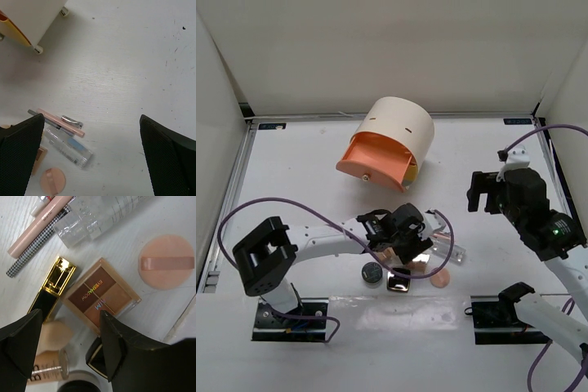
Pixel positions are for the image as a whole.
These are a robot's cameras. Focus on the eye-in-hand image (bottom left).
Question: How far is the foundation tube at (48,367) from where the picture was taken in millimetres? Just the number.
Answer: 178

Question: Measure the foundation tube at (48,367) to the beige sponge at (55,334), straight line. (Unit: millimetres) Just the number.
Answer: 38

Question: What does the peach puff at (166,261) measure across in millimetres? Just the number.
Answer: 57

